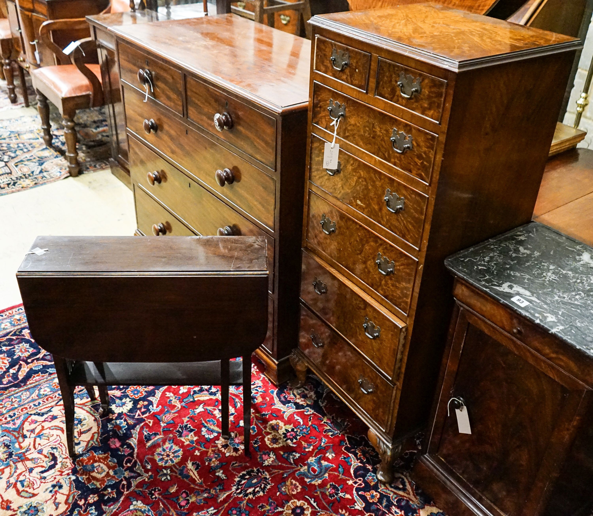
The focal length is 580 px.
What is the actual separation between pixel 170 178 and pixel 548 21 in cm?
159

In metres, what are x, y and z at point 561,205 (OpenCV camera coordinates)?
(0.85, -0.17, 1.85)

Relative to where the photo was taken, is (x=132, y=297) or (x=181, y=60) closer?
(x=132, y=297)

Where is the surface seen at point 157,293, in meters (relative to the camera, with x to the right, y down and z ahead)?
(-0.40, 0.10, 1.66)

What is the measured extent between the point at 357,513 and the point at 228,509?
41 centimetres

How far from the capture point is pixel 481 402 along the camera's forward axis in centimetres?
160

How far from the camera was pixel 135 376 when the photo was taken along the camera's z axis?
1.94 metres

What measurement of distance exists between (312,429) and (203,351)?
1.97ft

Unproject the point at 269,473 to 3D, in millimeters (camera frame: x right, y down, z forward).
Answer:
(-91, 726, 1932)

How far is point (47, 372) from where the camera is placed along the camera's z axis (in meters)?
2.33

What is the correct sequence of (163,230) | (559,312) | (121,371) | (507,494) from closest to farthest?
1. (559,312)
2. (507,494)
3. (121,371)
4. (163,230)

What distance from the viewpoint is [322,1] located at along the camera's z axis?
3.04m

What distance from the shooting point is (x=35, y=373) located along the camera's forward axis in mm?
2326

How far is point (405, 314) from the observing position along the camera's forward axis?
63.7 inches

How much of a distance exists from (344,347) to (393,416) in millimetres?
273

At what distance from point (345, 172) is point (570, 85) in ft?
4.11

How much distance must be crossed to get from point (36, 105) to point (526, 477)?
476 cm

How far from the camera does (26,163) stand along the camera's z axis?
3.99 m

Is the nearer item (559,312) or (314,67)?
(559,312)

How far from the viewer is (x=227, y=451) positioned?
2006 millimetres

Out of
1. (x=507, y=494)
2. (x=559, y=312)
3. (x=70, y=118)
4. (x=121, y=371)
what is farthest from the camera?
(x=70, y=118)

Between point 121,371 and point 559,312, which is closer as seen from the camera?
point 559,312

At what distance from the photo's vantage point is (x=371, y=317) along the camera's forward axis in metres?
1.74
